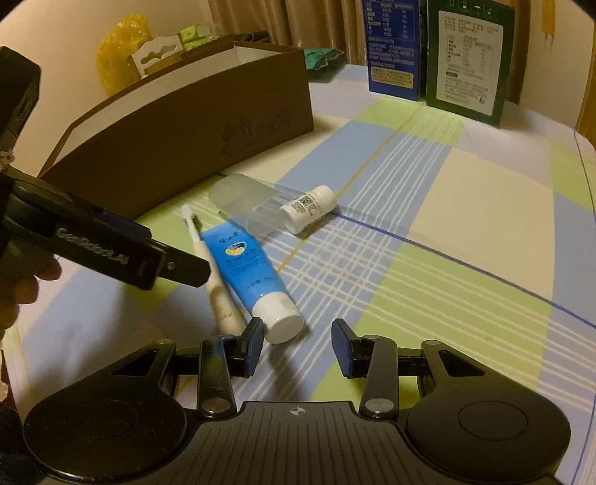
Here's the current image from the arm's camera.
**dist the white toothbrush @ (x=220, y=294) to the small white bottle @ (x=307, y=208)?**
100 millimetres.

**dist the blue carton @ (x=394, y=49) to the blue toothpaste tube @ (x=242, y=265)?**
395 millimetres.

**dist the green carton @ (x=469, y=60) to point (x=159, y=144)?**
416 millimetres.

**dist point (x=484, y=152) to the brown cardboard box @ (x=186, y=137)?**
358 millimetres.

